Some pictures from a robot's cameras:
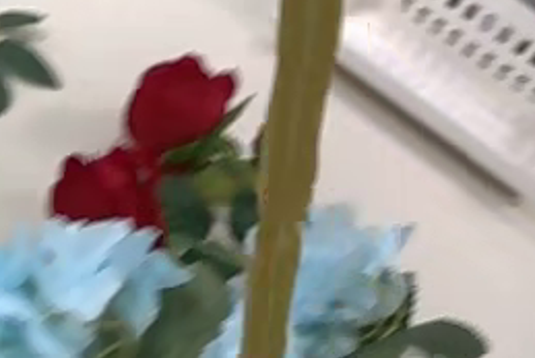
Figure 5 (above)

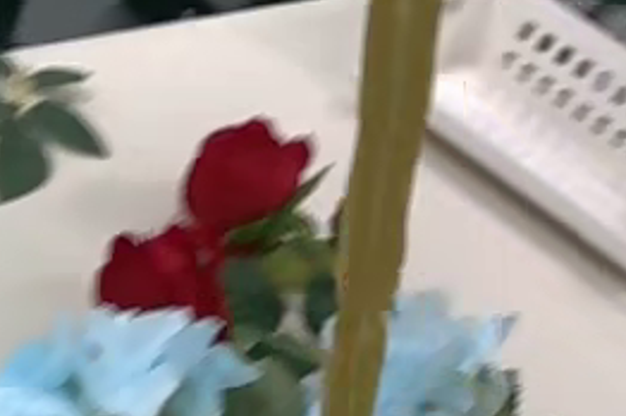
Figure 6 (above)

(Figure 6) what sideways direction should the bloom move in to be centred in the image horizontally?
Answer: Right
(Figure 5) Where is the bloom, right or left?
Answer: Left
